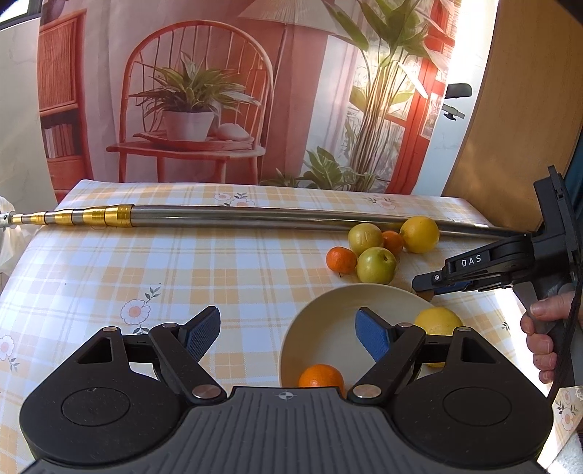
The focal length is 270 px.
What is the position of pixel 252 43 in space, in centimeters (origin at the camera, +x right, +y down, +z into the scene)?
(-8.3, -49.1, 52.5)

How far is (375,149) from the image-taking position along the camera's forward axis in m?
0.74

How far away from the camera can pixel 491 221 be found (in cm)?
60.6

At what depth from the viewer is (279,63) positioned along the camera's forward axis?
0.57 m

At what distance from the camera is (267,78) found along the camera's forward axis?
0.59 m

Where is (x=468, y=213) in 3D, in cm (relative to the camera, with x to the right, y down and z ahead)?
(43.9, -8.0, 54.8)

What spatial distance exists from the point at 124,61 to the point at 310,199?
0.61 meters

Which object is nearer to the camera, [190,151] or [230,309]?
[230,309]

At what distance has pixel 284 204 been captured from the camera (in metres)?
0.43

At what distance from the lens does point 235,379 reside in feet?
0.66

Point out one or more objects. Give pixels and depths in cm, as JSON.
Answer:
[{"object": "lemon", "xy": [437, 321], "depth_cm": 21.0}, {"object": "cream bowl", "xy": [328, 295], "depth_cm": 25.3}, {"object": "long steel pole", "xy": [255, 219], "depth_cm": 35.0}]

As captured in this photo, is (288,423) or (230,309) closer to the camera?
(288,423)

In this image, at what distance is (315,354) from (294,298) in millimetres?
71

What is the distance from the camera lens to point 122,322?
21.8cm

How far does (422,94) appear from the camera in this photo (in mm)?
629

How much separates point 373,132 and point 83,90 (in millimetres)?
839

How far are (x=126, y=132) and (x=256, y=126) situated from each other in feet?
1.22

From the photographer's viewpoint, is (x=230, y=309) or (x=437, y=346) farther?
(x=230, y=309)
